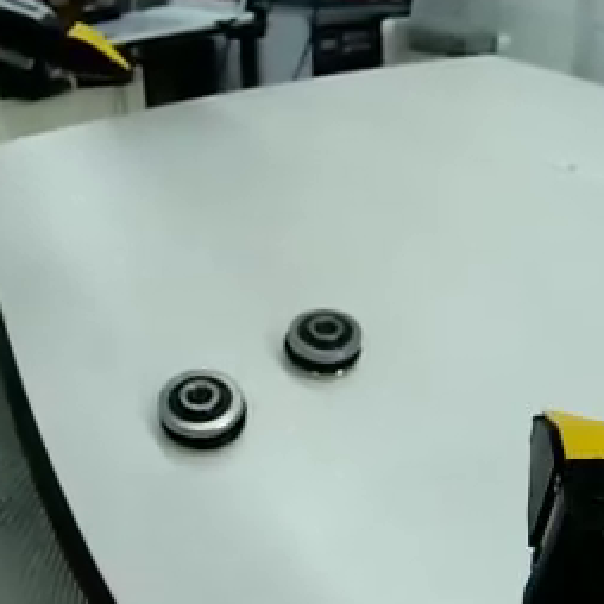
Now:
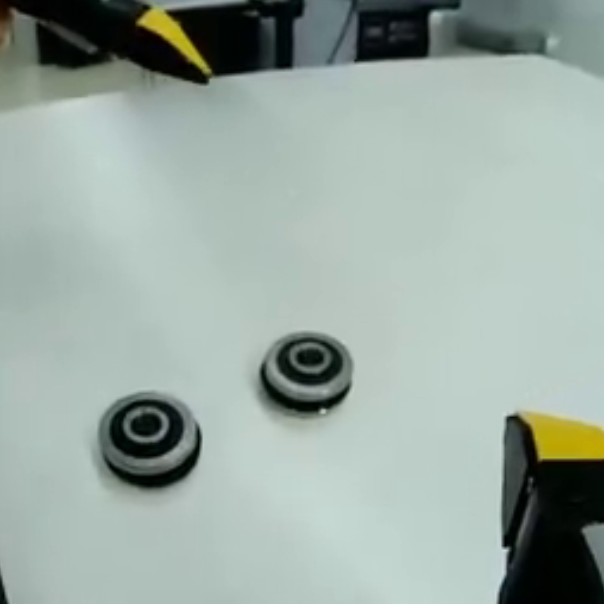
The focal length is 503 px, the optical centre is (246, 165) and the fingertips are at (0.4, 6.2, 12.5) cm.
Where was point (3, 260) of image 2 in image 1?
[29, 275]
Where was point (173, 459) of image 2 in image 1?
[225, 423]
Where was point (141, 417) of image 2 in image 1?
[195, 389]
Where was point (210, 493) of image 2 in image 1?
[258, 455]
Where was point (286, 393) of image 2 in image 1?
[309, 358]
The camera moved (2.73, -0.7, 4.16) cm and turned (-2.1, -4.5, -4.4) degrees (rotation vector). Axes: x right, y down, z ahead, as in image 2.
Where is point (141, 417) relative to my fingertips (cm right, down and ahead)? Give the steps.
Same point in image 1: (195, 389)
Lens distortion: significant, but it mostly cancels in the depth
Corrected for the turn = (195, 389) rotated by (2.1, 4.5, 4.4) degrees = (219, 363)
Parallax in x = 219 - 141 = 78 px
Pixels from centre = 219 - 246 = -27 px
Depth = (focal length * move right - pixels from centre * move ahead) / parallax = (503 * 2.73 - (-27) * 4.16) / 78 = (1373.19 - (-112.32)) / 78 = 1485.51 / 78 = 19.0 cm
Right of the camera: about -4.4 cm
Down from the camera: about 10.6 cm
From the fingertips = (right, down, depth) - fingertips = (-4.4, 10.6, 19.0) - (0.4, 6.2, 12.5) = (-4.8, 4.4, 6.5) cm
If I closed now, would that point be between the fingertips? no
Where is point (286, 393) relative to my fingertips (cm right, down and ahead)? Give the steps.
Same point in image 1: (309, 358)
Lens distortion: significant, but it mostly cancels in the depth
Corrected for the turn = (309, 358) rotated by (2.1, 4.5, 4.4) degrees = (334, 345)
Parallax in x = 334 - 286 = 48 px
Pixels from centre = 334 - 246 = 88 px
Depth = (focal length * move right - pixels from centre * move ahead) / parallax = (503 * 2.73 - 88 * 4.16) / 48 = (1373.19 - 366.08) / 48 = 1007.11 / 48 = 21.0 cm
Right of the camera: about 1.8 cm
Down from the camera: about 10.3 cm
From the fingertips = (right, down, depth) - fingertips = (1.8, 10.3, 21.0) - (0.4, 6.2, 12.5) = (1.4, 4.1, 8.5) cm
If I closed now, would that point be between the fingertips? no
